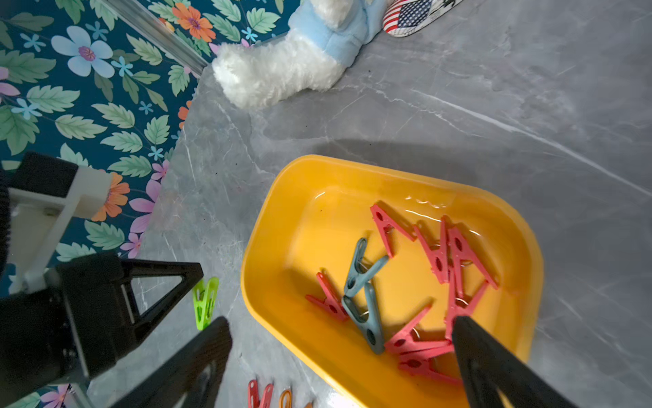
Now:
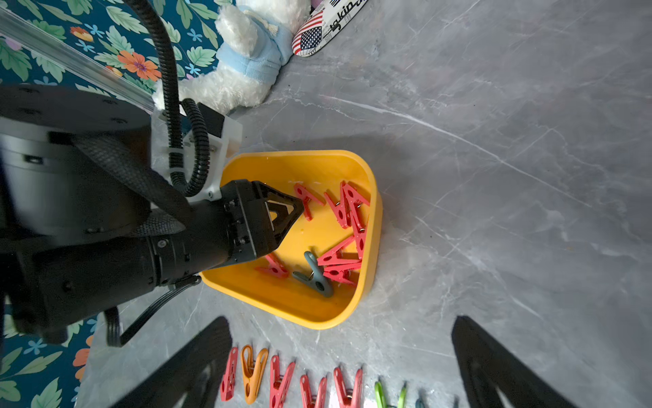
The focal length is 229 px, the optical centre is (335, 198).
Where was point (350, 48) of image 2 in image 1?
[466, 34]
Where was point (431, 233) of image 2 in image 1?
[586, 332]
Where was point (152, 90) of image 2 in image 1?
[203, 52]
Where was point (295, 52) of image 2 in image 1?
[388, 29]
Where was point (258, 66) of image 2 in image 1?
[342, 42]
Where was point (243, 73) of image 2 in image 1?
[322, 48]
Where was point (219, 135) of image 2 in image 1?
moved
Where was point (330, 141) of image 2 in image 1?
[423, 155]
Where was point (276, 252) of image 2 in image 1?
[332, 283]
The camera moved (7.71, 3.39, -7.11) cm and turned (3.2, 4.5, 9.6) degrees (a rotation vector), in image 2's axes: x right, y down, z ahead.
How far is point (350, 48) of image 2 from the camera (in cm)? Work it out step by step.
Match in image 1: (466, 34)
Lens distortion: small, but non-square pixels can throw off triangulation
Estimated depth ≈ 35.9 cm
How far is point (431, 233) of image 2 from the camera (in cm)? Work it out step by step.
Match in image 1: (586, 332)
Lens distortion: small, but non-square pixels can throw off triangulation
Estimated depth ≈ 24.3 cm
